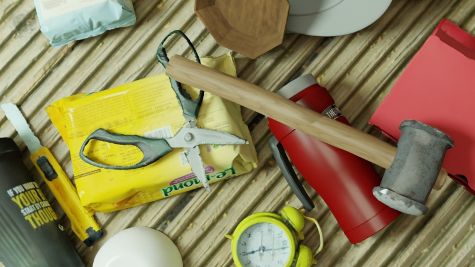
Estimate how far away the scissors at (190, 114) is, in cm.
64.1
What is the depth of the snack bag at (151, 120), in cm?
68.0
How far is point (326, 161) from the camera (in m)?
0.623
